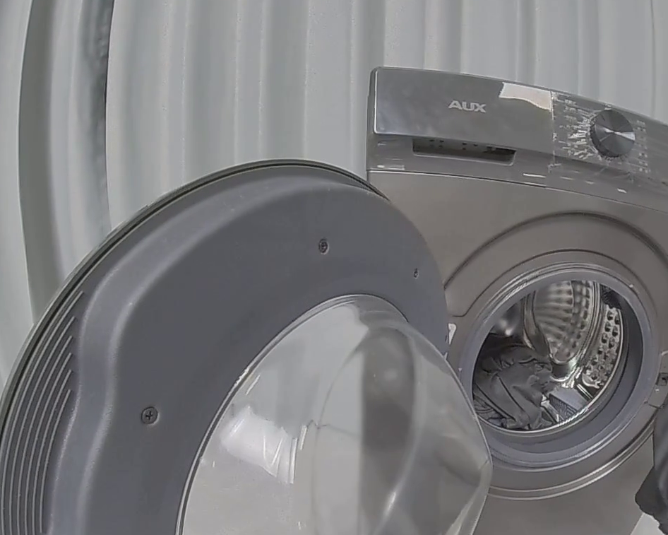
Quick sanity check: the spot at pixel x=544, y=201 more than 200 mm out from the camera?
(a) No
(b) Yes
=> (b) Yes
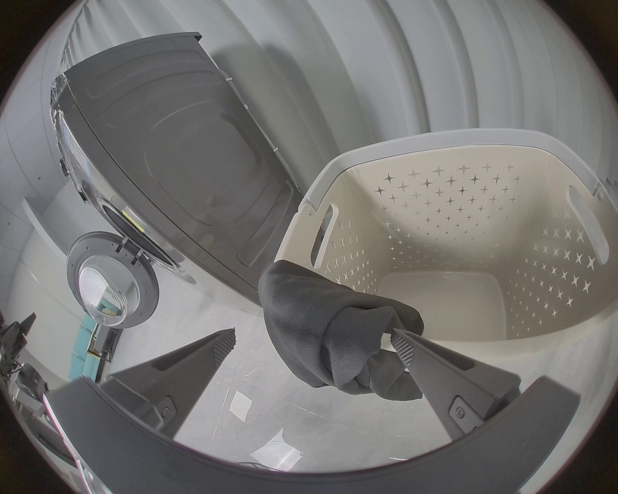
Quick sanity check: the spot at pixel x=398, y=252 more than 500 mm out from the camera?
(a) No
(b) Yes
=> (a) No
